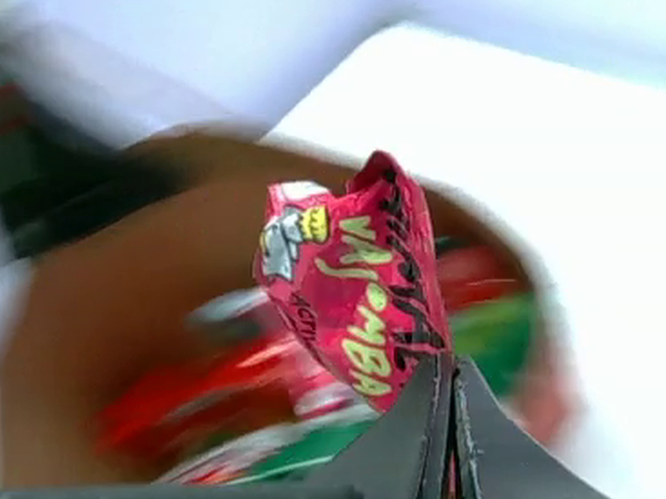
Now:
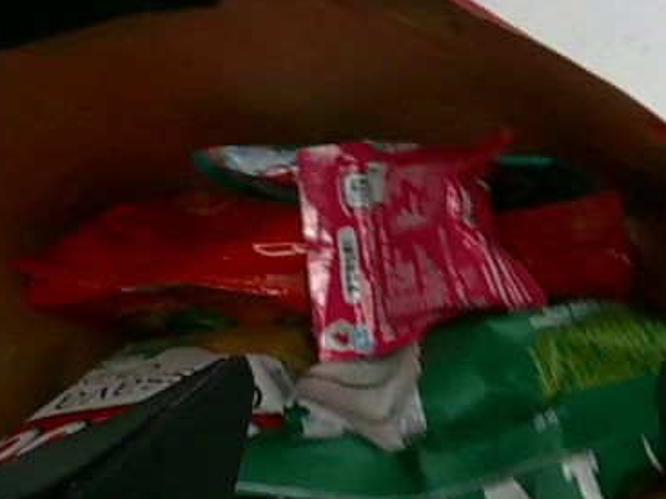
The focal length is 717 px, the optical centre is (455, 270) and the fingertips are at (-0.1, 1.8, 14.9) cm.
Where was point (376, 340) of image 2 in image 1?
[333, 395]
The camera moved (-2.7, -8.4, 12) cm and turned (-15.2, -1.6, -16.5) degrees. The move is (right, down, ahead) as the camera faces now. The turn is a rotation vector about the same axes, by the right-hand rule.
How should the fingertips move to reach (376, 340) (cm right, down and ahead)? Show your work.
Match in image 1: (333, 395)
Lens distortion: small
With the camera's turn undone = (333, 395) rotated by (15.2, 1.6, 16.5) degrees = (351, 169)
Shift in y = 169 - 340 = -171 px
Pixels from centre = 169 - 270 = -101 px
Depth = (focal length * move down - pixels from centre * move ahead) / shift = (717 * (-8.4) - (-101) * 12) / (-171) = (-6022.8 - (-1212)) / (-171) = -4810.8 / (-171) = 28.1 cm
Right of the camera = (x - centre x) * depth / focal length = (376 - 455) * 28.1 / 717 = -3.1 cm
Down from the camera = (y - centre y) * depth / focal length = (340 - 270) * 28.1 / 717 = 2.7 cm
Offset = (right, down, depth) - fingertips = (-3.1, 2.7, 28.1) - (-0.1, 1.8, 14.9) = (-3.0, 0.9, 13.2) cm
Would the fingertips close on that exact spot? no
